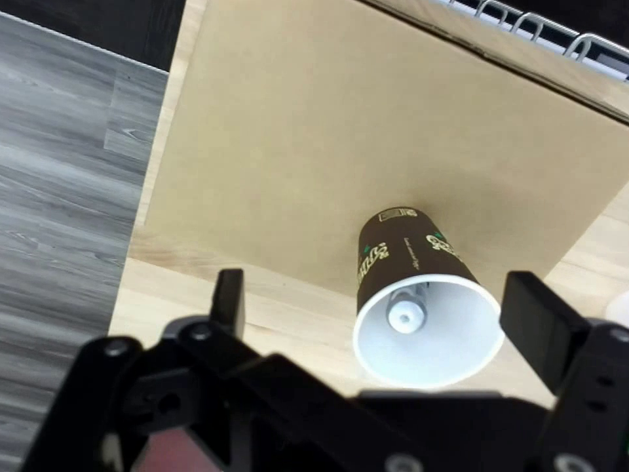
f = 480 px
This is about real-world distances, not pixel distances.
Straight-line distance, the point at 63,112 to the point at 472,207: 121.9 cm.
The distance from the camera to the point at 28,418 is 190.1 cm.
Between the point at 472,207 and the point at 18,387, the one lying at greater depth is the point at 18,387.
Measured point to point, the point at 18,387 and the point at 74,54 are 133.4 cm apart.
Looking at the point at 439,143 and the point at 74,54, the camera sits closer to the point at 439,143.
